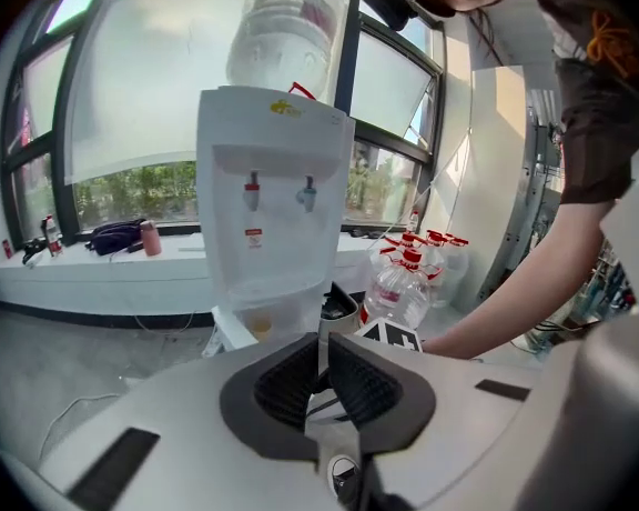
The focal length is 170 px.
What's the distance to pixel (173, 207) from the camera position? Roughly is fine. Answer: 74 centimeters
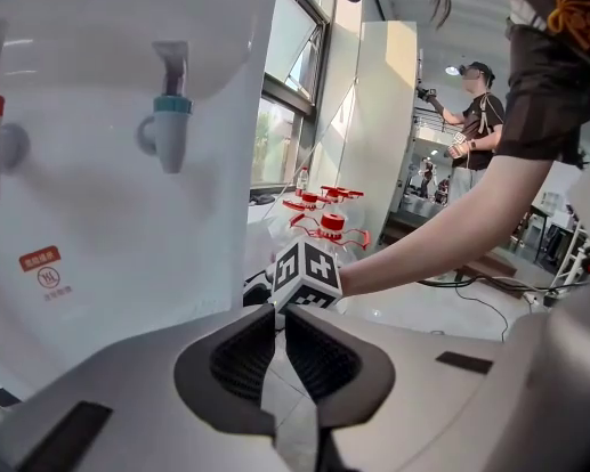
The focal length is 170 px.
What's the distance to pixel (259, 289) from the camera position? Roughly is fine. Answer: 30 centimeters
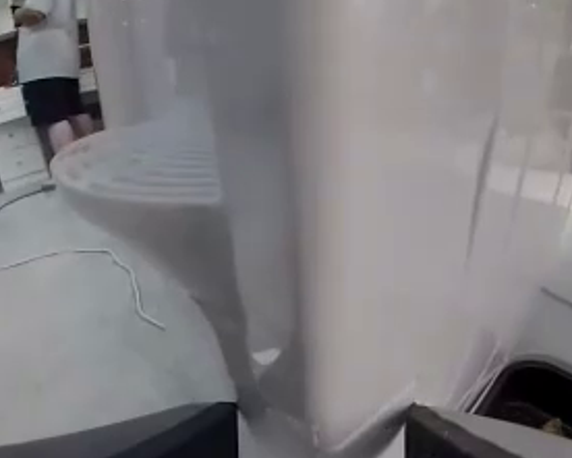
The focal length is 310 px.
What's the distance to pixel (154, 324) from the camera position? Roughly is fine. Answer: 71 centimeters
